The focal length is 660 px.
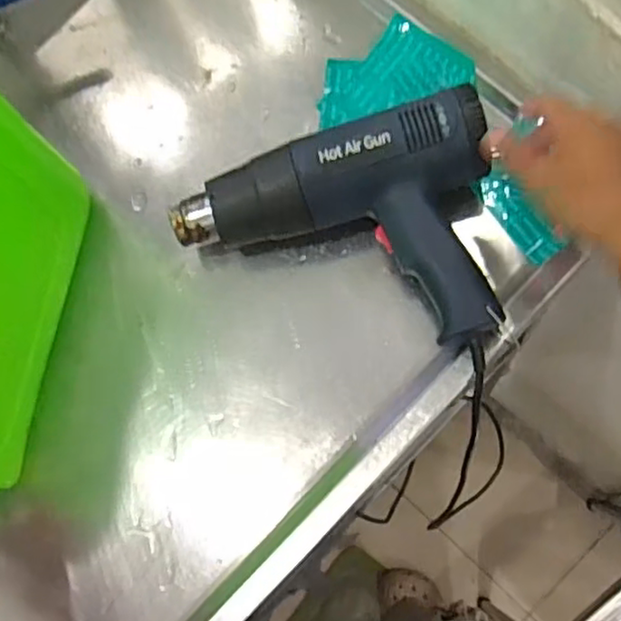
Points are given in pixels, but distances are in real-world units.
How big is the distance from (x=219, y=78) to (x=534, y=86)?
0.27 m

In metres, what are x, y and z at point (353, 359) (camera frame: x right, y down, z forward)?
(0.037, 0.046, 0.538)

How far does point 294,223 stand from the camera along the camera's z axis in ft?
1.75

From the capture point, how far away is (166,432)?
547mm

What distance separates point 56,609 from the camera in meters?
0.52

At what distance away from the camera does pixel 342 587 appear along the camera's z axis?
1.33 metres

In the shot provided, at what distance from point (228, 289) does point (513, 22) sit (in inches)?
11.94

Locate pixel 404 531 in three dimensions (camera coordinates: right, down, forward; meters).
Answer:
(0.199, 0.470, 1.301)

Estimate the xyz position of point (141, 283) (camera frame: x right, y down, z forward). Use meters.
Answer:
(-0.141, -0.015, 0.587)

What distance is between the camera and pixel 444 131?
0.51 metres

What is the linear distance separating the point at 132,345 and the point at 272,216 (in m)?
0.16

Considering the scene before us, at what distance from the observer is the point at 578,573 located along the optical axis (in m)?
1.26

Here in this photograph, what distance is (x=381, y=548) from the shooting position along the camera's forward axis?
1297 mm

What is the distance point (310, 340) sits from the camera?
54.8cm

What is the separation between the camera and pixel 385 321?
0.54 meters

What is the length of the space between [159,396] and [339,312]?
167 mm

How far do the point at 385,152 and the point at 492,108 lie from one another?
129 mm

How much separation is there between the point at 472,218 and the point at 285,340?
0.602 feet
